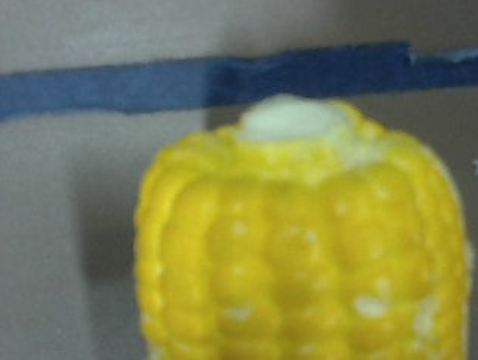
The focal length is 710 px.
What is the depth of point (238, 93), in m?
0.15
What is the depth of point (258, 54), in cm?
14.4
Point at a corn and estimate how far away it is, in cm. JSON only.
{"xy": [303, 255], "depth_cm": 9.7}
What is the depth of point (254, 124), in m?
0.11
